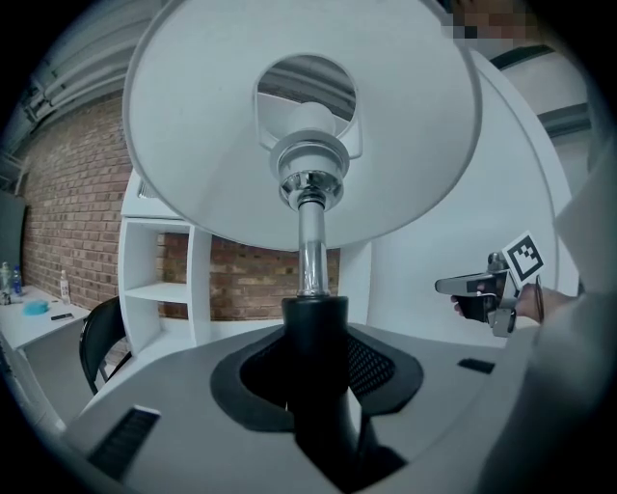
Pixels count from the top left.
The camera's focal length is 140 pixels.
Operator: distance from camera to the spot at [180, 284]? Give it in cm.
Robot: 53.3 centimetres.
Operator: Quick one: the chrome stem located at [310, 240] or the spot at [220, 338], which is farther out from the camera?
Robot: The spot at [220, 338].
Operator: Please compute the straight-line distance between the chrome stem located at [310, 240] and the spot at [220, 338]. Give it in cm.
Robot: 77.5 centimetres.
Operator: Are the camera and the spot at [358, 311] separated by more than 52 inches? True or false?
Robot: False.
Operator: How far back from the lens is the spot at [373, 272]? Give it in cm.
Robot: 102.9 centimetres.
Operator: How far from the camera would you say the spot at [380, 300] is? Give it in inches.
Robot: 37.3 inches.
